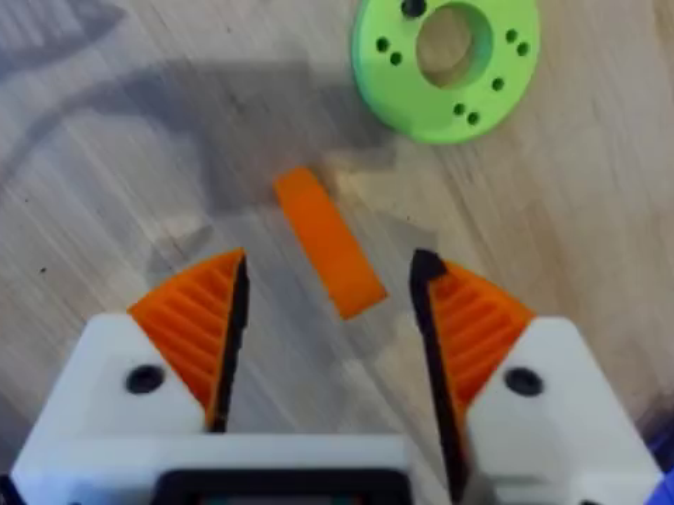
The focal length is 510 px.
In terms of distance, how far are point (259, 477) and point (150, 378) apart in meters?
0.052

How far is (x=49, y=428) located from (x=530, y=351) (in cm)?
12.9

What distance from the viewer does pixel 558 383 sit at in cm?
14.3

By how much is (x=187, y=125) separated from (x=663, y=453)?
37.0 cm

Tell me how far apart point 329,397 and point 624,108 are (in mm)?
233

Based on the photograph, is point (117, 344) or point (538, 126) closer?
point (117, 344)

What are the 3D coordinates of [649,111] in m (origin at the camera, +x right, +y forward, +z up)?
(0.174, 0.290, 0.079)

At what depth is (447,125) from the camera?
0.245m

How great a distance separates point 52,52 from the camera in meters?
0.215

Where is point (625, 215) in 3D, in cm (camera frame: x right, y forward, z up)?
(17.2, 31.0, 2.2)

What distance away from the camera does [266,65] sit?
0.236m

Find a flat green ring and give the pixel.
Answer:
(444, 52)

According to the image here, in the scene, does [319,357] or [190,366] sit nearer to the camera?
[190,366]

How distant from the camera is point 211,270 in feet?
0.585

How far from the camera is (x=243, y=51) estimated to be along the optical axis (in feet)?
0.759

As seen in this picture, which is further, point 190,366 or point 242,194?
point 242,194

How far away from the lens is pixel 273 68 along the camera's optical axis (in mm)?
237

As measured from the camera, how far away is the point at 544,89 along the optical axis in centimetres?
27.1
